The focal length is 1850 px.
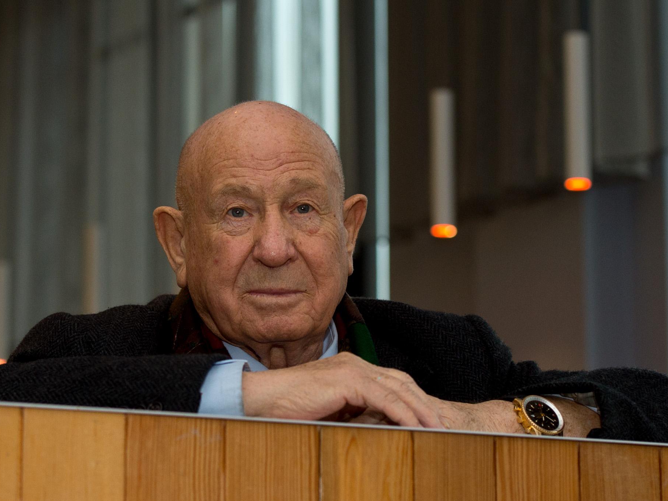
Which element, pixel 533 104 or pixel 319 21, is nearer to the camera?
pixel 533 104

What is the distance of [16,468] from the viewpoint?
77.3 inches

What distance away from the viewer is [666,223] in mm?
7272

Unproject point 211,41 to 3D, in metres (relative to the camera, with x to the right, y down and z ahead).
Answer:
(-0.76, -1.30, 11.48)

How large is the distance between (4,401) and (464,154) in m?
6.13

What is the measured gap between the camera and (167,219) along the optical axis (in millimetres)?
3814

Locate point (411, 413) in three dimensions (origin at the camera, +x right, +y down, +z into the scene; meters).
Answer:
(0.11, 0.23, 2.59)

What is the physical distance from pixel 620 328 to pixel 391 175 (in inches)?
80.4

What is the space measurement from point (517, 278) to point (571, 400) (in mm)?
5074

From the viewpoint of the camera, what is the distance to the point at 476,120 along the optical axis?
8.45 m

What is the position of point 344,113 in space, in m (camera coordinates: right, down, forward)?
(0.05, -0.72, 9.71)

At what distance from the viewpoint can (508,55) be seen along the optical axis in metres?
8.20

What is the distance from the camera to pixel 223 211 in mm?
3474

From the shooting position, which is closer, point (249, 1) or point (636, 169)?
point (636, 169)

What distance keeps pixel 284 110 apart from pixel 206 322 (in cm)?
46

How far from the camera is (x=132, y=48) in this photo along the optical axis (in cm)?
1302

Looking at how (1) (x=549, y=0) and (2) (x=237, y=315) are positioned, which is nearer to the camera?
(2) (x=237, y=315)

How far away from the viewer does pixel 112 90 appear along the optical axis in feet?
43.0

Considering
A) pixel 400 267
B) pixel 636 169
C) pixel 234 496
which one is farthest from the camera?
pixel 400 267

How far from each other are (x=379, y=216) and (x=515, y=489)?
769 centimetres

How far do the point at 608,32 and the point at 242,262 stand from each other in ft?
13.7

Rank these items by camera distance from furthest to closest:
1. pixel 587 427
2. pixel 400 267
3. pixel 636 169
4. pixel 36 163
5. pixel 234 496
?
pixel 36 163, pixel 400 267, pixel 636 169, pixel 587 427, pixel 234 496

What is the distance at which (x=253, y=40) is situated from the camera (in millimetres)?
10819
